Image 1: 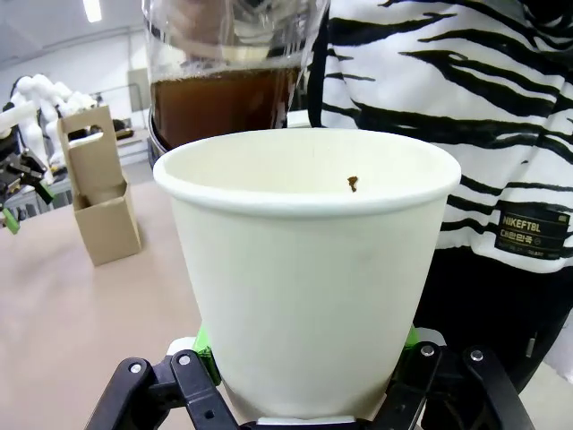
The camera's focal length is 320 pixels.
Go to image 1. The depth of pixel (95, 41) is 456 cm.
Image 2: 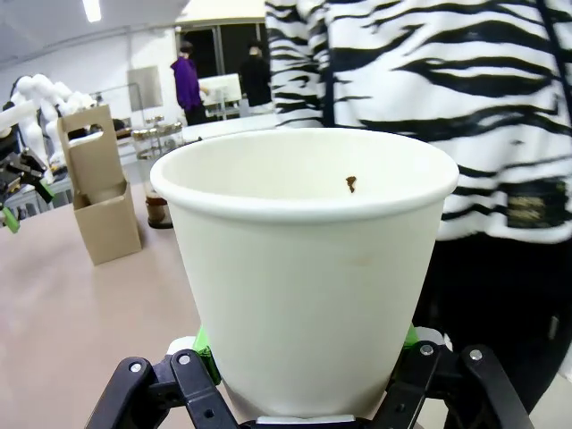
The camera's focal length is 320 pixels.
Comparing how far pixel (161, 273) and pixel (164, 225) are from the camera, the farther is pixel (164, 225).
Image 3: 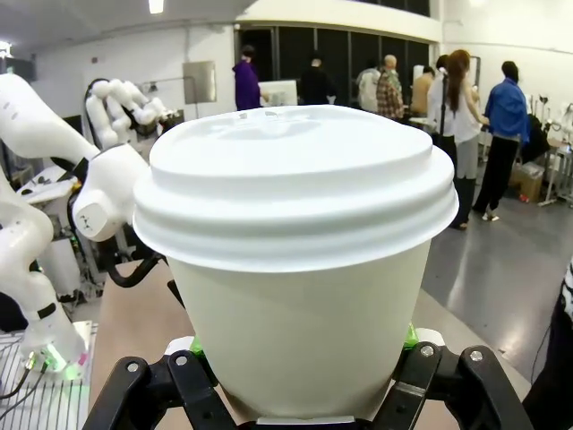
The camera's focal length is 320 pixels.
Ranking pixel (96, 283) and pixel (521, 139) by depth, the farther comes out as pixel (521, 139).
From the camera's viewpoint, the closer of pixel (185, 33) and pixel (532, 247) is pixel (532, 247).
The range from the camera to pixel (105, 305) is 72 cm.
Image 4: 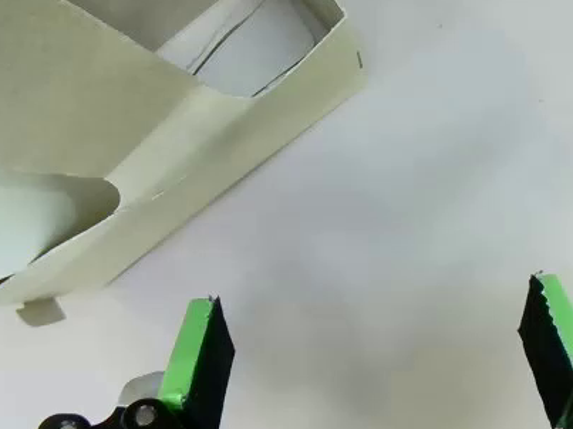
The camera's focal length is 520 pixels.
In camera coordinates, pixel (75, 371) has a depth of 28 cm.
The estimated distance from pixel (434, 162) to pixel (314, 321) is 9 cm.
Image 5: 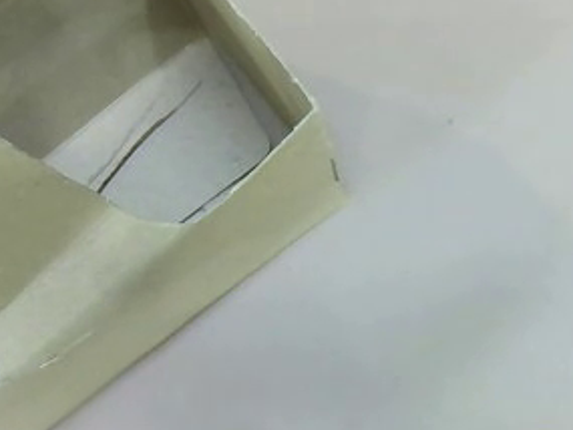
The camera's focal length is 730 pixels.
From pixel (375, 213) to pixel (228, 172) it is 5 cm.
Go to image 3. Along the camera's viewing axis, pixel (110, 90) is 174 cm out.
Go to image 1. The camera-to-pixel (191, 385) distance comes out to 8 cm.
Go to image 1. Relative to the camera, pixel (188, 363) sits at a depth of 9 cm.
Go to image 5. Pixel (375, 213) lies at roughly 24 cm from the camera.
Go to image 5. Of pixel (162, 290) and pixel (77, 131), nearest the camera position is pixel (162, 290).
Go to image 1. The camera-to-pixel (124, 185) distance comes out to 50 cm.
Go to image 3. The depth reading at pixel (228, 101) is 600 cm.
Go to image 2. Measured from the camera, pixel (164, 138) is 45 cm away.
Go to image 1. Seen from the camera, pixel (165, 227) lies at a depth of 53 cm.
